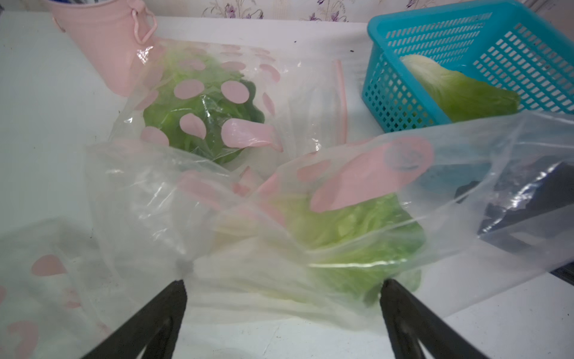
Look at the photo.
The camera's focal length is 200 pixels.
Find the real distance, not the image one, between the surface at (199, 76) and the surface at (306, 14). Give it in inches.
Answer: Around 15.0 in, point to point.
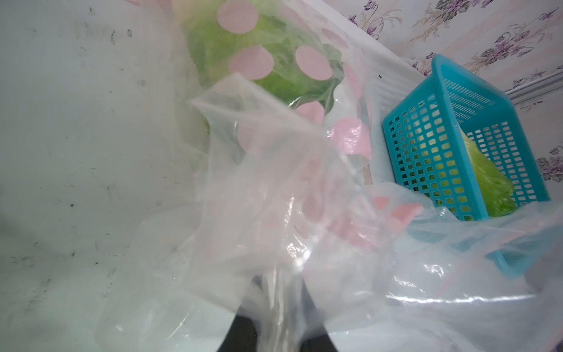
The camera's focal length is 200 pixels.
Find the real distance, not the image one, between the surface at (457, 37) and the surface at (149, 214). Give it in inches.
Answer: Around 26.5 in, point to point.
